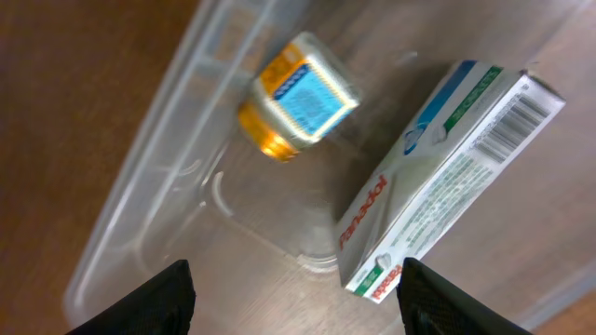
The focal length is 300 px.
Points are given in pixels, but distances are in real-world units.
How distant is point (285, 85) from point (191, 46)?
0.245 ft

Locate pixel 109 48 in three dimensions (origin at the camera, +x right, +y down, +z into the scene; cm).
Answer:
(-11.0, -7.0, 17.5)

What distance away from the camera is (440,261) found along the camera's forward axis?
0.676ft

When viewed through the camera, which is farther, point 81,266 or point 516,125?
point 81,266

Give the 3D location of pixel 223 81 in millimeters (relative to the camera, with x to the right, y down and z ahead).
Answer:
(-43, -50, 175)

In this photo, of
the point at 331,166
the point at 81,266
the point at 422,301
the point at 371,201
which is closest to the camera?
the point at 422,301

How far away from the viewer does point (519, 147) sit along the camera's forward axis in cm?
12.0

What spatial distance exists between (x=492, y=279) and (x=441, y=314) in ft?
0.580

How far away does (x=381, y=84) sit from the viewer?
0.549 feet

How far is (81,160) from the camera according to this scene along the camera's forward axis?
202mm

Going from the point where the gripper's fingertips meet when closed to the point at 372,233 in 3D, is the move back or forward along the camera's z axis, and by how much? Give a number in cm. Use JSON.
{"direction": "forward", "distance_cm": 5.2}

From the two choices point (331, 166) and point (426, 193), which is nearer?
point (426, 193)

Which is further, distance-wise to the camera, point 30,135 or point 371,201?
point 30,135

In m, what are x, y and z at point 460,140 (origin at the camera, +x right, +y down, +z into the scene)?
(0.065, -0.011, 0.122)

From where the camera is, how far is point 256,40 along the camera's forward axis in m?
0.166

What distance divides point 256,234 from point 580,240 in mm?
211

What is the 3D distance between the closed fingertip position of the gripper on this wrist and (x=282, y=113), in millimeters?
70

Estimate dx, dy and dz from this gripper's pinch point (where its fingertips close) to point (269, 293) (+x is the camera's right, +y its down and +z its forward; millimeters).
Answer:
(-21, 61, 133)

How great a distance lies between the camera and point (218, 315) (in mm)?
241

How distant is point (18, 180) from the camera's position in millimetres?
212

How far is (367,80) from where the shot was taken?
16.7 cm

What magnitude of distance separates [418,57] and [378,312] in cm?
18.0

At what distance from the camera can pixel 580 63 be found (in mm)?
156

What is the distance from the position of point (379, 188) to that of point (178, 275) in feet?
0.355

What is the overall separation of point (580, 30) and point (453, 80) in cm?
7.2

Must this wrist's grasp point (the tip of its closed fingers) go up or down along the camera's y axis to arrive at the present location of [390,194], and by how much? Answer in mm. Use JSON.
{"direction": "up", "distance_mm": 21}

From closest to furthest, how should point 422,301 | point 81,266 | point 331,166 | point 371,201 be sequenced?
point 422,301 < point 371,201 < point 331,166 < point 81,266
